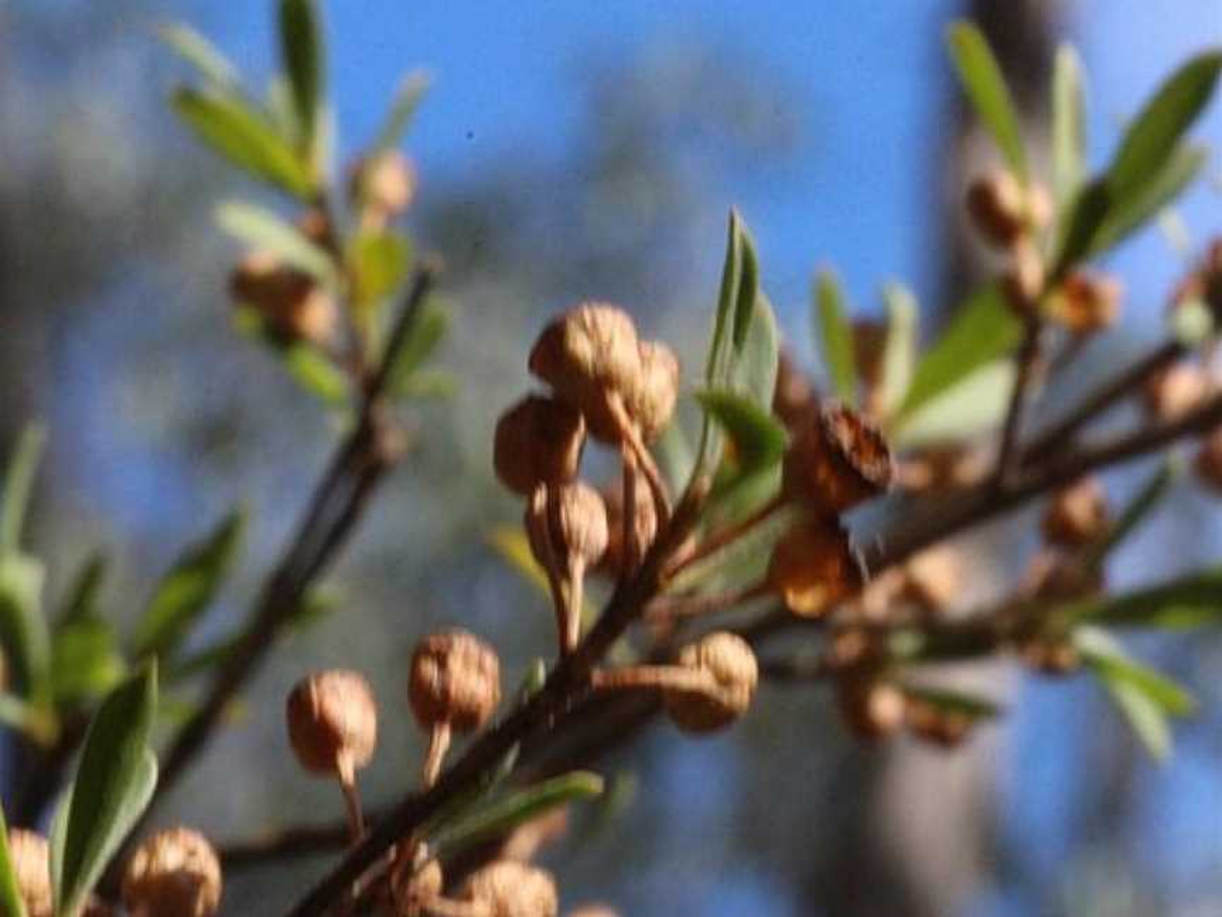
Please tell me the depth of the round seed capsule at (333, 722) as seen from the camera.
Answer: 21.1 cm
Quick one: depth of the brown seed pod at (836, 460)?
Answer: 19.5 cm
